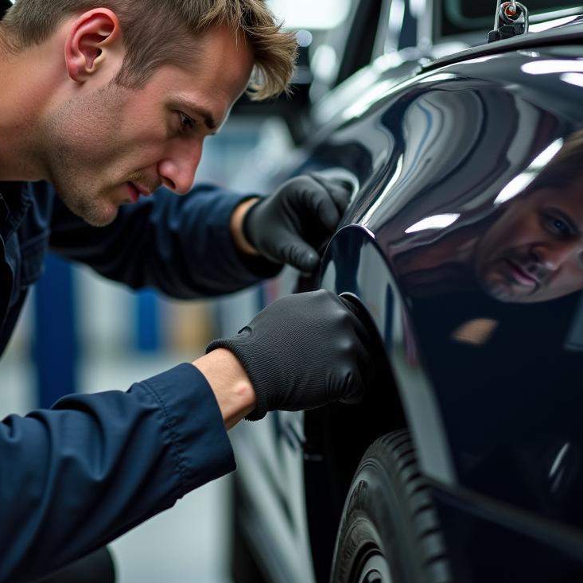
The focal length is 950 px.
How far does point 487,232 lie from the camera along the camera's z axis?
2.62 ft

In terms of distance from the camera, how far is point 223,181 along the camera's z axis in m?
8.57

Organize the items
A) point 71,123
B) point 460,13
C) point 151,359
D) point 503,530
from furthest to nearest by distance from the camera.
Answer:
1. point 151,359
2. point 460,13
3. point 71,123
4. point 503,530

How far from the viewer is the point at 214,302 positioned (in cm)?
326

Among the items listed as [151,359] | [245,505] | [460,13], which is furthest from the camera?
[151,359]

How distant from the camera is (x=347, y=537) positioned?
1.01m

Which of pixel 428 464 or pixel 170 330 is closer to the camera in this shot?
pixel 428 464

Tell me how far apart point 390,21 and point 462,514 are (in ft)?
4.14

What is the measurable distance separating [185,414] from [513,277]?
0.40 meters

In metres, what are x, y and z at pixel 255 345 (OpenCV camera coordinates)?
(-0.04, 0.06, 1.04)

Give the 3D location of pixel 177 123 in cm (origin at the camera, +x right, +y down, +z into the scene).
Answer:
(-15, -22, 127)

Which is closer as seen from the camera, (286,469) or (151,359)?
(286,469)

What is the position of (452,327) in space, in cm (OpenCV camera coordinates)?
(13, 3, 80)

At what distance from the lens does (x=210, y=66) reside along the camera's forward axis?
4.07 ft

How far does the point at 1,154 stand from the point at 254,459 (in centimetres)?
98

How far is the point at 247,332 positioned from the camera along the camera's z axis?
3.53 feet

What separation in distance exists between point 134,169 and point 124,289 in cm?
653

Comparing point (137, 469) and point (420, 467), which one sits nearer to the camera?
point (420, 467)

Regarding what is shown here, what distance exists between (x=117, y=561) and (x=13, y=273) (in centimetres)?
180

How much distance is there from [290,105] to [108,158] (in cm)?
103

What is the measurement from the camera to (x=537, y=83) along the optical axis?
2.78ft

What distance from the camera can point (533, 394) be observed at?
0.72m

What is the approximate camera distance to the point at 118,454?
0.96 m
